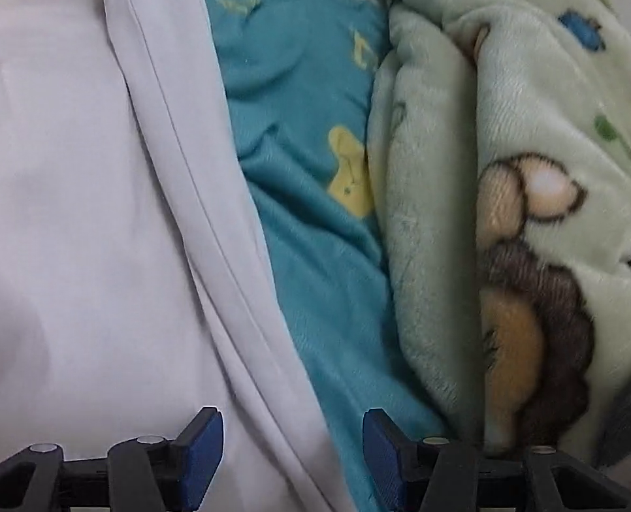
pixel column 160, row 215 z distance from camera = 7 inches
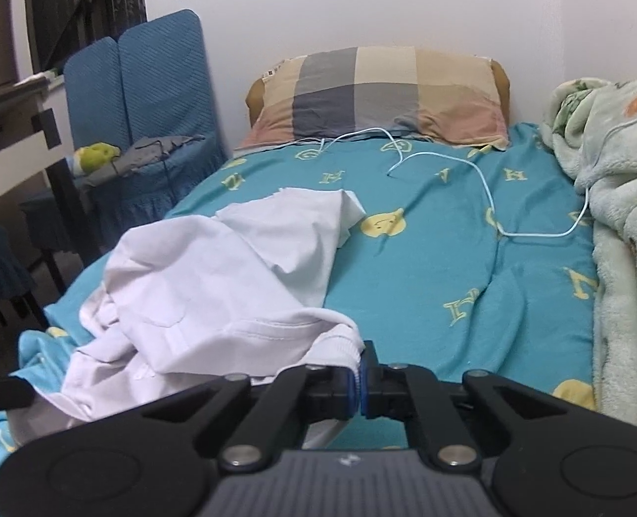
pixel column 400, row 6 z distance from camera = 39 inches
